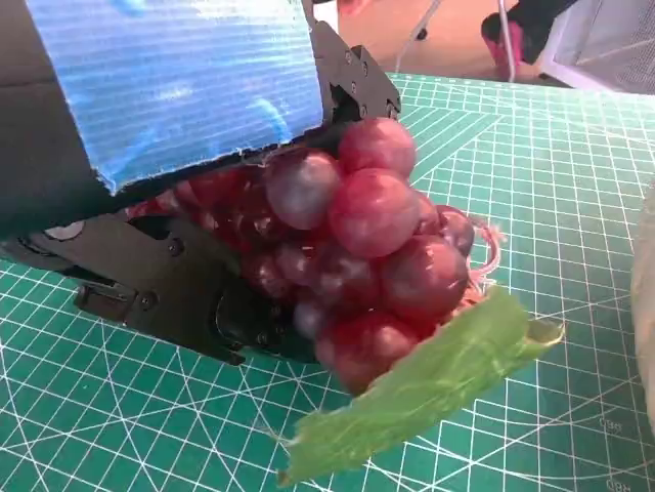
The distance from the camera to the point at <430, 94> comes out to 0.248 m.
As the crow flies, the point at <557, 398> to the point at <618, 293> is 0.052 m.
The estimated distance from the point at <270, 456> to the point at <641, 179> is 0.201 m.
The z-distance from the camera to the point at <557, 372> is 0.127 m.
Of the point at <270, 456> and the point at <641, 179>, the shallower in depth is the point at <270, 456>.
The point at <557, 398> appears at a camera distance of 0.121 m.
